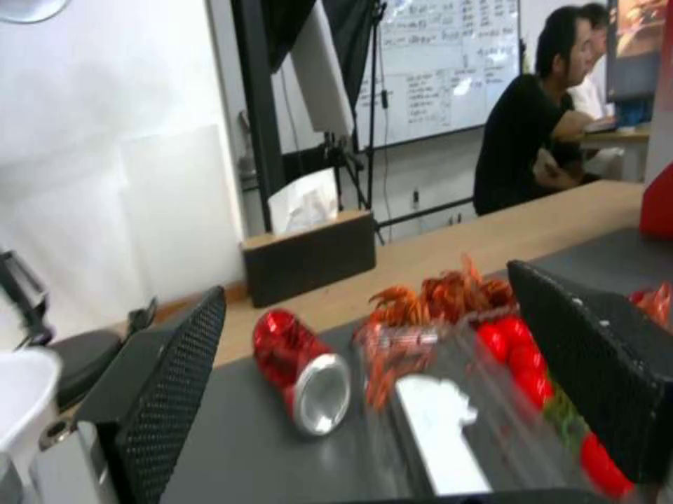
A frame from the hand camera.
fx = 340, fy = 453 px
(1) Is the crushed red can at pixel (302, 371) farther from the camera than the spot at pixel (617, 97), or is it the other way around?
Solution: The spot at pixel (617, 97).
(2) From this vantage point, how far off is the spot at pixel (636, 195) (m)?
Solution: 0.745 m.
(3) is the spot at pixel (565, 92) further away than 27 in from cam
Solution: Yes.
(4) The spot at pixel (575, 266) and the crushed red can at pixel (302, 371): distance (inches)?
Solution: 17.4 in.
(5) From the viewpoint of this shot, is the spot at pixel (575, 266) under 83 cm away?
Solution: Yes.
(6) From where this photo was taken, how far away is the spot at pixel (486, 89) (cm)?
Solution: 282.4 cm.
